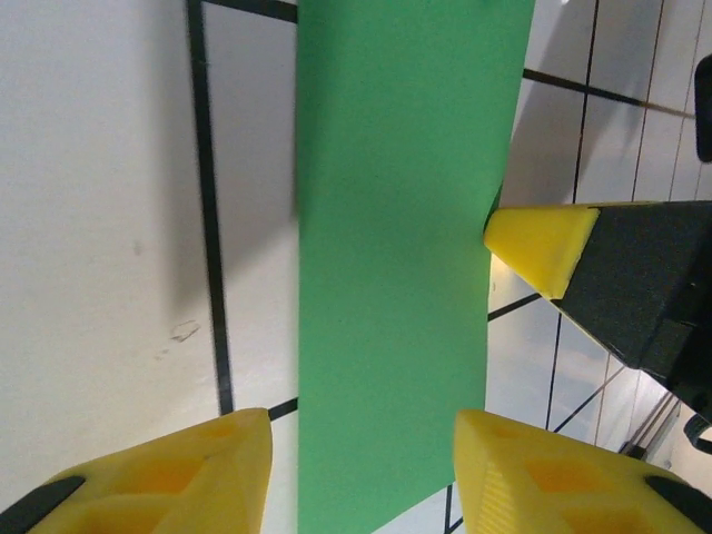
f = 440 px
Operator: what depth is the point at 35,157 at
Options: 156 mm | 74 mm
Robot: 74 mm
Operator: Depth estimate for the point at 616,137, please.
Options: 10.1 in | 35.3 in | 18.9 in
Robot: 10.1 in
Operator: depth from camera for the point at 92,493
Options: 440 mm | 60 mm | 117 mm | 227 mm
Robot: 60 mm
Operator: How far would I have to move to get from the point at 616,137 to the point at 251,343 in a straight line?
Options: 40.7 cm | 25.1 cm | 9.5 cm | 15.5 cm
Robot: 25.1 cm
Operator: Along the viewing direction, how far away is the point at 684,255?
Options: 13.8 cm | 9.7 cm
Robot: 13.8 cm
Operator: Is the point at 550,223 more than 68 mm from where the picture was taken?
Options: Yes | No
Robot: Yes
